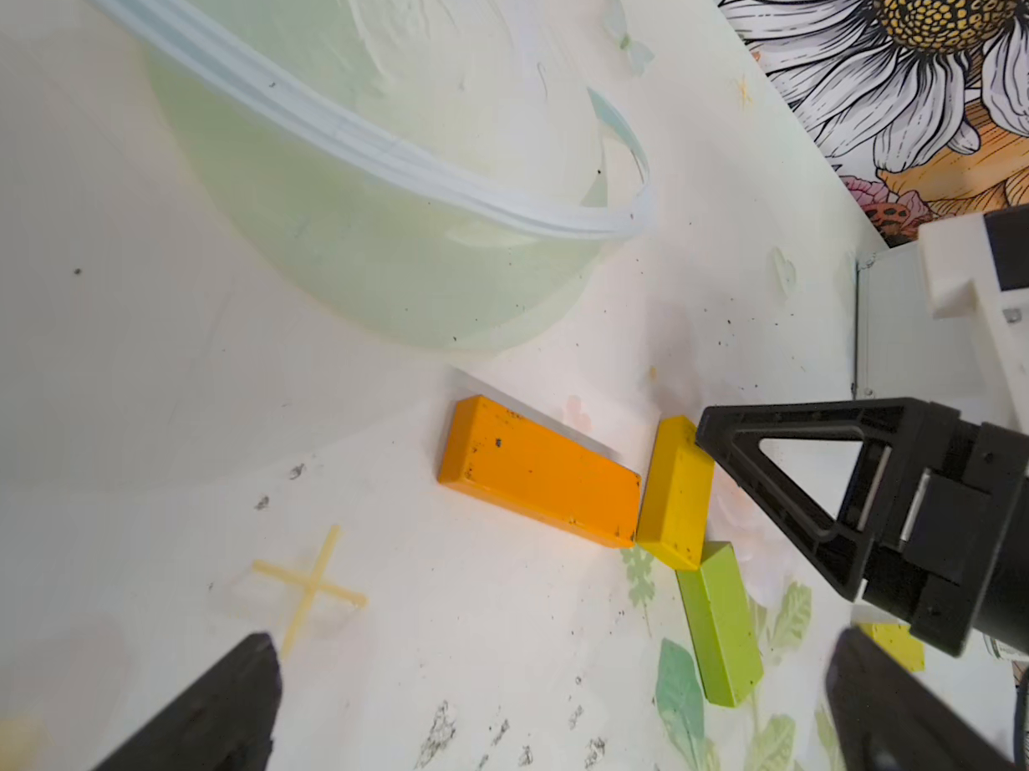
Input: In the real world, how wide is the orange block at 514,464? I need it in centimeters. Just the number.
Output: 2.9
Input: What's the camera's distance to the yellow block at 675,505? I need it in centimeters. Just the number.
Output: 24.6
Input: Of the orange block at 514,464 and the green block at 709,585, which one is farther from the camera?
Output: green block
